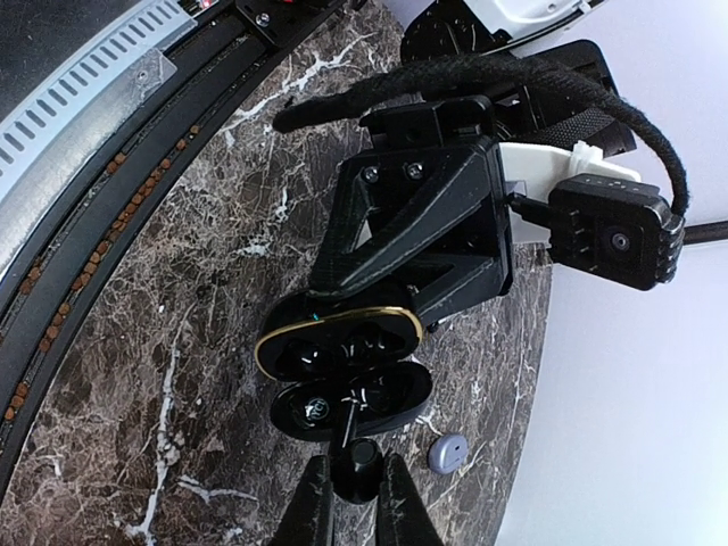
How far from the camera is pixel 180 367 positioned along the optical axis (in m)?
0.25

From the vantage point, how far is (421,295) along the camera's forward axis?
0.15 meters

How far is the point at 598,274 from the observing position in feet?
0.43

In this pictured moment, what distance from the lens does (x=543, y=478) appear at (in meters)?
0.60

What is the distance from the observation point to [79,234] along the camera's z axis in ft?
0.68

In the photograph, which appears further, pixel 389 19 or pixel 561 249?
pixel 389 19

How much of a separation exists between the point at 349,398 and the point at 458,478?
1.503ft

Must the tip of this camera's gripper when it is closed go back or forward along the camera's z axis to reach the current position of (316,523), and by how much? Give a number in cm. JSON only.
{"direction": "back", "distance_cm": 3.1}

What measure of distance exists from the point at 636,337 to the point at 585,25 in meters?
0.57

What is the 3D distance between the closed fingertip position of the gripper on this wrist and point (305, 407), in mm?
31

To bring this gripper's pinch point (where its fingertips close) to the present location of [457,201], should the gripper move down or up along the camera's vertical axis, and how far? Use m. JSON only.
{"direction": "up", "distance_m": 0.078}

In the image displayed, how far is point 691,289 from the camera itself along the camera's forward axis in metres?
0.58

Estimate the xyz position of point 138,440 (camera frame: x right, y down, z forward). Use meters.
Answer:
(-0.144, 0.112, 0.218)

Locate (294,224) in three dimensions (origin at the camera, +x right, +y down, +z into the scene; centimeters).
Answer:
(-5.1, -4.2, 33.0)

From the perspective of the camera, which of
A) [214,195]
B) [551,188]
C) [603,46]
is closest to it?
[551,188]

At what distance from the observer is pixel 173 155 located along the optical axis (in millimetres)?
259

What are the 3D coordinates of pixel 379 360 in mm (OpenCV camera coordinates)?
(8, 27, 119)

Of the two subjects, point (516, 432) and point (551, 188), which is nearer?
point (551, 188)

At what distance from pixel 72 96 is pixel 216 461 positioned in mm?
282

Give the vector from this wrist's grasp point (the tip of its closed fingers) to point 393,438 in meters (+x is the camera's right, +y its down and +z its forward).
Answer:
(0.042, 0.123, 0.295)

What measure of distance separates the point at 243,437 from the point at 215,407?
35 mm

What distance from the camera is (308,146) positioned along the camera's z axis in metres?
0.35

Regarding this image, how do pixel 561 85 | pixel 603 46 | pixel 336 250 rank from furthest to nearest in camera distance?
pixel 603 46, pixel 336 250, pixel 561 85

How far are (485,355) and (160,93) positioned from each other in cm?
51.7

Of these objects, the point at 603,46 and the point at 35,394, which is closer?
the point at 35,394

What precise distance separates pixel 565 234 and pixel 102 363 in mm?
264

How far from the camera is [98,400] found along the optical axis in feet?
0.67
